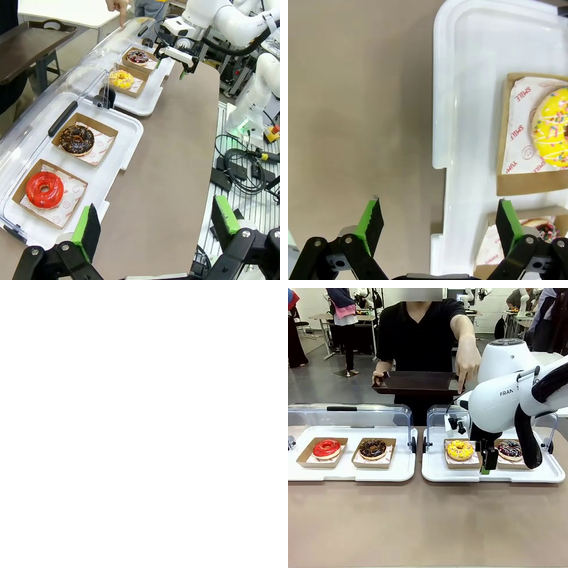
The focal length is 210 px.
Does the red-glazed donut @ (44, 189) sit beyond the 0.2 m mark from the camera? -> yes
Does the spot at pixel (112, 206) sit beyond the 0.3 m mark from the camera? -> yes
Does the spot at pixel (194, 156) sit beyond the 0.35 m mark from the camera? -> yes
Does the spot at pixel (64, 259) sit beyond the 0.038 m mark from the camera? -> yes
